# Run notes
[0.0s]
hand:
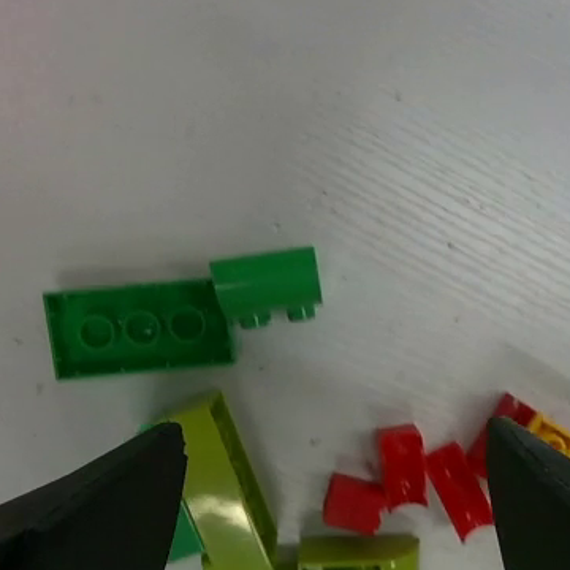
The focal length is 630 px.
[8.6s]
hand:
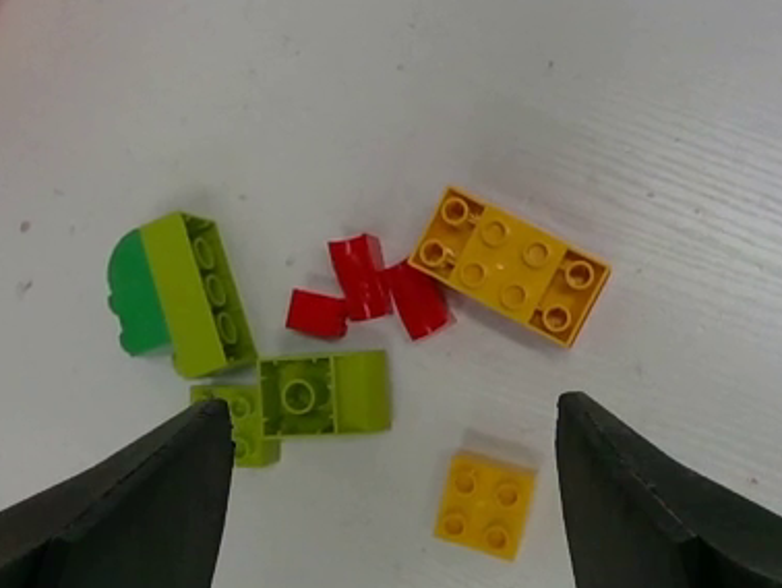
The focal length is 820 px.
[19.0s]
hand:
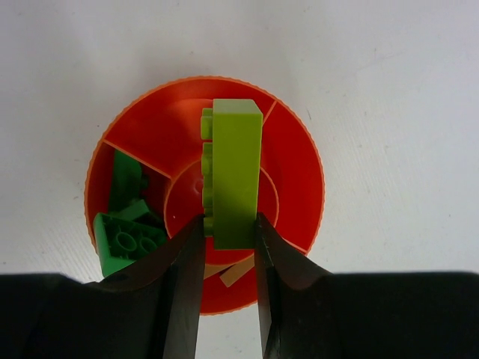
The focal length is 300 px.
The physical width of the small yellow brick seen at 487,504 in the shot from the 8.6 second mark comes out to 1.2 in.
